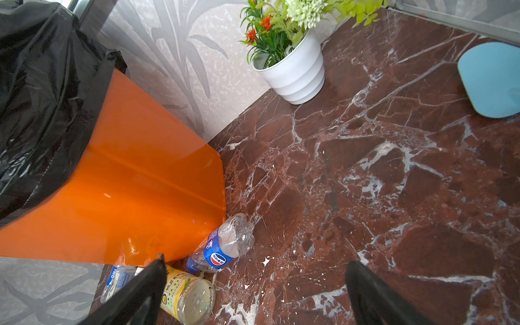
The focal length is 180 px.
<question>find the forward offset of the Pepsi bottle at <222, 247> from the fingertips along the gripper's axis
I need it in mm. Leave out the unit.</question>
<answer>151</answer>
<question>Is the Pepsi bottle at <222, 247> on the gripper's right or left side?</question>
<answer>left</answer>
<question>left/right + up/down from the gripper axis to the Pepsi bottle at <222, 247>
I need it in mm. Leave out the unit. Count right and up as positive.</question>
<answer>[-48, -165]</answer>
